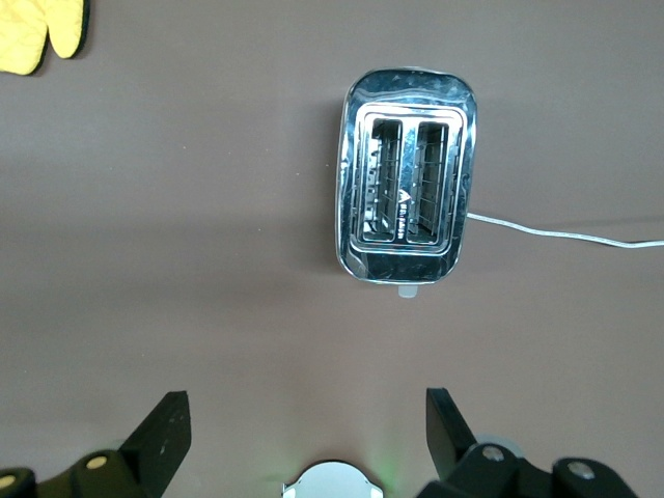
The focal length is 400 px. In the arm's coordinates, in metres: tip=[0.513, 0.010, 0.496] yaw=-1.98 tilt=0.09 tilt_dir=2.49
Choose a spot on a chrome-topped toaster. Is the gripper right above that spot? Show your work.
Chrome-topped toaster: pixel (407, 176)
Spot straight below the gripper: (330, 226)
Offset right in the picture ≈ 0.091 m
Offset up in the picture ≈ 0.082 m
Picture right, in the arm's axes = (cos(yaw), sin(yaw)) = (cos(-1.98), sin(-1.98)) = (-0.398, -0.917)
Picture up, in the arm's axes = (-sin(yaw), cos(yaw)) = (0.917, -0.398)
Move = offset right · picture right + offset up · picture up = 0.091 · (-0.398, -0.917) + 0.082 · (0.917, -0.398) = (0.039, -0.116) m
Goal = tip + move = (0.513, 0.010) + (0.039, -0.116) = (0.552, -0.106) m
Distance to move = √(0.039² + (-0.116)²) = 0.122 m
Lined up (within 0.02 m)? 0.122 ≥ 0.02, so no
